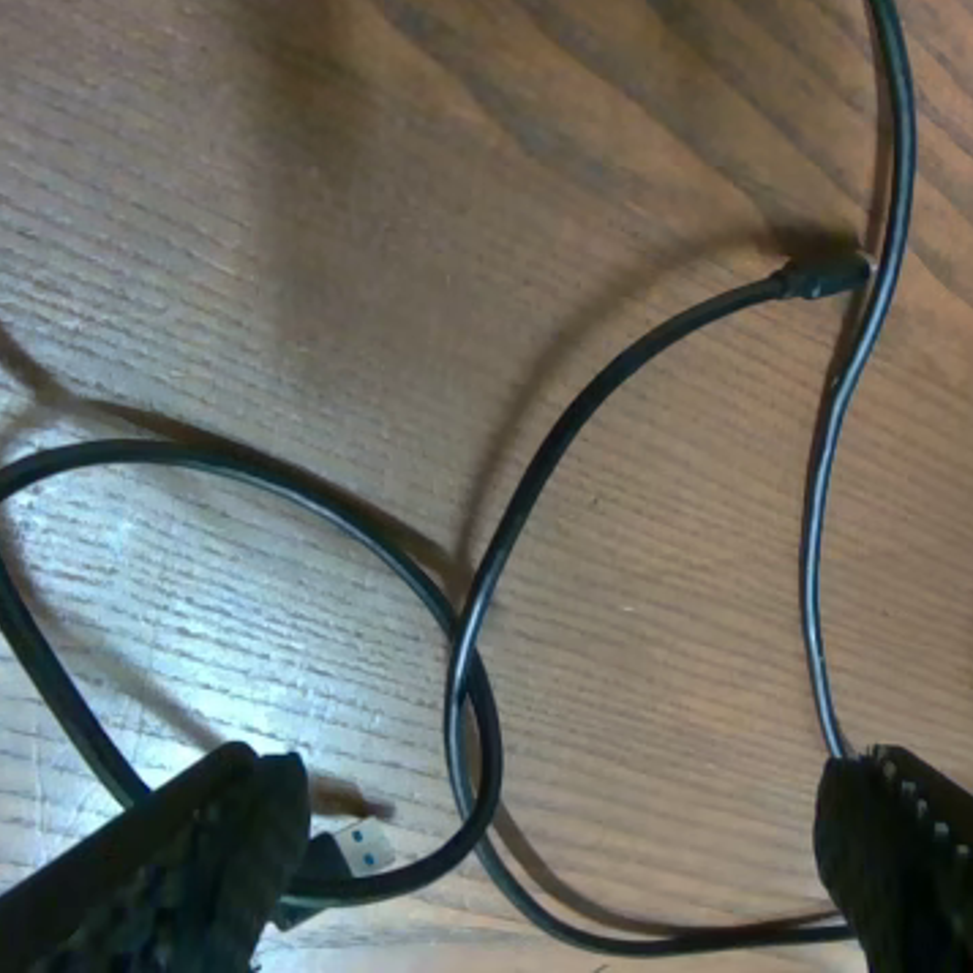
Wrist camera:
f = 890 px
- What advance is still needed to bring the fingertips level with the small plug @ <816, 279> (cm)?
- Around 12.8 cm
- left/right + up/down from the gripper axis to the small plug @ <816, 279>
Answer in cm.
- Right 5.7 cm, then up 2.6 cm
